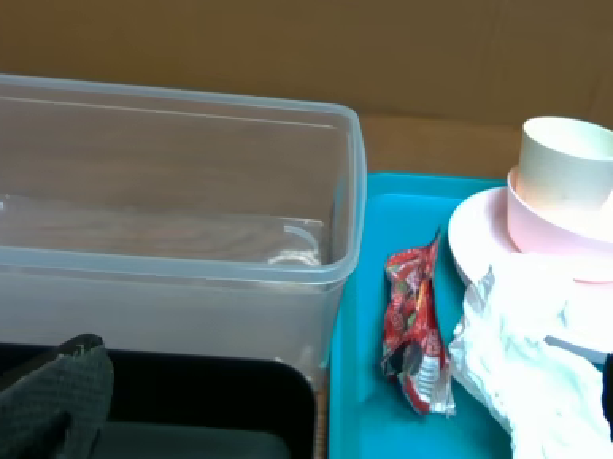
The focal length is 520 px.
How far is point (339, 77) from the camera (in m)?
0.58
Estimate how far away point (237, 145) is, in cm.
36.8
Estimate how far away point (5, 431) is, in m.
0.07
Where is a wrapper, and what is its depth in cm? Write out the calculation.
Pixel: (410, 326)
Endpoints: (383, 330), (436, 325)
Span in pixels = √((436 - 383)² + (330 - 325)²) = 53 px
Actual span ≈ 3.1 cm
Depth = focal length × actual span / span in pixels = 520 × 3.1 / 53 = 30.4 cm
